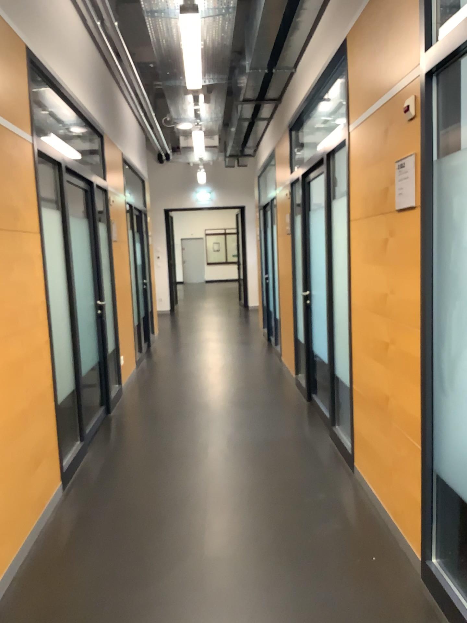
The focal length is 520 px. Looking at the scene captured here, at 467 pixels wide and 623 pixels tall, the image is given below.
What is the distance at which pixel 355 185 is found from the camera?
2.93 metres

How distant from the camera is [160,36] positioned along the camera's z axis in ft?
14.5

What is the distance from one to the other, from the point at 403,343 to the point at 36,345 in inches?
72.1

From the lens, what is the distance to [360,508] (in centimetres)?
281

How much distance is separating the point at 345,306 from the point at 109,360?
99.5 inches

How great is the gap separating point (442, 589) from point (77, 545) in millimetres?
1685

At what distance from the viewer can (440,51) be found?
5.91 ft

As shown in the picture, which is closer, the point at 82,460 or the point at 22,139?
the point at 22,139

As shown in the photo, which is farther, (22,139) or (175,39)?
(175,39)

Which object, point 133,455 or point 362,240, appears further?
point 133,455

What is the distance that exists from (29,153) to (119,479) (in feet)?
6.60

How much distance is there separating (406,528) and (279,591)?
2.11ft

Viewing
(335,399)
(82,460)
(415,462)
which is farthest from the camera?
(335,399)

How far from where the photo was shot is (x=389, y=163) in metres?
2.35

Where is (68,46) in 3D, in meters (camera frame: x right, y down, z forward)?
(-1.15, -1.83, 3.63)

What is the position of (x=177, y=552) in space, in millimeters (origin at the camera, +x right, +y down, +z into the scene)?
(-271, 1157, 2496)

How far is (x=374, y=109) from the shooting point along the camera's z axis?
8.27ft

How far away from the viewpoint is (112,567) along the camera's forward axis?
240cm

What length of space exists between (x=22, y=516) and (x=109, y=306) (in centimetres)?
271

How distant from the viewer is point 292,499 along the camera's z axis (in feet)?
9.76

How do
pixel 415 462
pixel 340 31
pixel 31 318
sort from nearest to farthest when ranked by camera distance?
1. pixel 415 462
2. pixel 31 318
3. pixel 340 31

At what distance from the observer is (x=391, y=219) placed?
236 cm

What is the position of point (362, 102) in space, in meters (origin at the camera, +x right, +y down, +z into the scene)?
(0.66, -1.08, 2.71)
